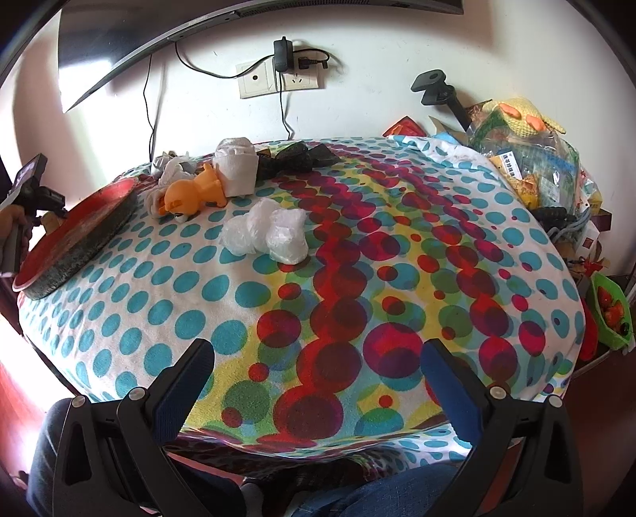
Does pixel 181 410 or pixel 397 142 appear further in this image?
pixel 397 142

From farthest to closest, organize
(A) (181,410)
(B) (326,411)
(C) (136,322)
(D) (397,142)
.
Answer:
(D) (397,142), (C) (136,322), (B) (326,411), (A) (181,410)

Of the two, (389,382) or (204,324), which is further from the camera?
(204,324)

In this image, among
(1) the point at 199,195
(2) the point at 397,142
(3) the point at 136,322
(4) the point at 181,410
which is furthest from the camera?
(2) the point at 397,142

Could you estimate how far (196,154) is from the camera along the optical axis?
20.02 inches

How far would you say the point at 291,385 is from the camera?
0.12 m

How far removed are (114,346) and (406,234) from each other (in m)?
0.26

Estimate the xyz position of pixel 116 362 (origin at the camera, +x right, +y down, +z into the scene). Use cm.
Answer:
(-14.6, 6.7, 12.4)

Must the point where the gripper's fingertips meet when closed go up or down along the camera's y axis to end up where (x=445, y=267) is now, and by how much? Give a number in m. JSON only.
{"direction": "up", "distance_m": 0.038}

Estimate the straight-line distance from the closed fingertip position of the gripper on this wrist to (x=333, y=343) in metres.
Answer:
0.009

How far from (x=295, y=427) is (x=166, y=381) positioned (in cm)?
6.6

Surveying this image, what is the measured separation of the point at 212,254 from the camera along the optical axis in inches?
7.96

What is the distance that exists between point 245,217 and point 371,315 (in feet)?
0.38

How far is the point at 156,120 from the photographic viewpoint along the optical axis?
433mm

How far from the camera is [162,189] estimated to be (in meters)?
0.26

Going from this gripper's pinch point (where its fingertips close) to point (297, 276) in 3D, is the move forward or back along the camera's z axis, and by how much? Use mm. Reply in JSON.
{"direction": "forward", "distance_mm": 43}

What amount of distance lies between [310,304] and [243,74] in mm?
508

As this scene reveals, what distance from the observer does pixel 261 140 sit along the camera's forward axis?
19.36 inches

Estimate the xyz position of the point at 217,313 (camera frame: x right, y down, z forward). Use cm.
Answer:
(-6.7, 2.9, 15.4)

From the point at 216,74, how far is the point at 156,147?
10.05 inches

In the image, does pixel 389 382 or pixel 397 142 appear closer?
pixel 389 382

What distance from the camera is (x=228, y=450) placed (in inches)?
9.52

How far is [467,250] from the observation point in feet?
0.58

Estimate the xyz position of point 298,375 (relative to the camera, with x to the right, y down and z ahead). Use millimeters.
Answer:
(-10, 55, 120)

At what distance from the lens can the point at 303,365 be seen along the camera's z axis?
0.12 m

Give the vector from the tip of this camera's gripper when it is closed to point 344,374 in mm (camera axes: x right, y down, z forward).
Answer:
(13, 18, -11)

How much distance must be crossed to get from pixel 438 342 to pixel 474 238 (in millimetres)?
140
